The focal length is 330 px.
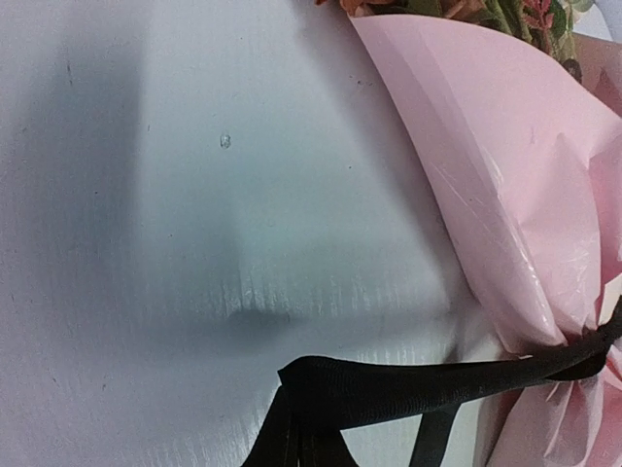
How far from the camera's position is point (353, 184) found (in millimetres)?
123

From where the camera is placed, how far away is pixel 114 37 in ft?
0.296

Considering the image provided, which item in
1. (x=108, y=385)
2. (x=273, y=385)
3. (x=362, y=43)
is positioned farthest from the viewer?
(x=362, y=43)

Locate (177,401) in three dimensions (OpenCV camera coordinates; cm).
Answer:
(-4.2, 5.8, 9.5)

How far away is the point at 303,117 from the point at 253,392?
0.327 ft

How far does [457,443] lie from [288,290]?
0.455 feet

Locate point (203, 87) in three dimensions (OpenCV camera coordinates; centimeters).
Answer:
(-3.4, -4.8, 10.3)

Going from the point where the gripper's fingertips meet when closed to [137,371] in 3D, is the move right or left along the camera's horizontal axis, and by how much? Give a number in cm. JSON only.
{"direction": "left", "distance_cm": 5.3}

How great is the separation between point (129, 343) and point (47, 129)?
0.244ft

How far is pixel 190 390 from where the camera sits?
97 millimetres

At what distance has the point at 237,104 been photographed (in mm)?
107

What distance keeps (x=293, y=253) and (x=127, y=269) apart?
0.055 metres

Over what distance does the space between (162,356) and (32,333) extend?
0.045m

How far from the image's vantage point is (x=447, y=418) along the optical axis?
14.0cm

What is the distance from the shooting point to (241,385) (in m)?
0.103

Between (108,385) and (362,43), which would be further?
(362,43)

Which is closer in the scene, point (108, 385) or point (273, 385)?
point (108, 385)

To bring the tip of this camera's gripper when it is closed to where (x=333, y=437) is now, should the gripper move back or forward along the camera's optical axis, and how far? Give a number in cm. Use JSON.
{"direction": "back", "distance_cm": 3.0}

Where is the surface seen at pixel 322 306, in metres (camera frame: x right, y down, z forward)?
(0.007, 0.028, 0.116)

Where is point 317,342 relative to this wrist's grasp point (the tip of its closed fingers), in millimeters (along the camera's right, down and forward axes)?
(5, -10, 21)

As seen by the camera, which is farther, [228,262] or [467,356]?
[467,356]

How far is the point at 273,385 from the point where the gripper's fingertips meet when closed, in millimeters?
18

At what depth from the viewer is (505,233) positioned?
0.096 m

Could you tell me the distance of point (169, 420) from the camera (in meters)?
0.093

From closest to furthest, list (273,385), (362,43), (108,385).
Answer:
(108,385) → (273,385) → (362,43)

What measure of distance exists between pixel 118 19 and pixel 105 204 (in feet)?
0.223

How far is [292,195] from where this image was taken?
113 millimetres
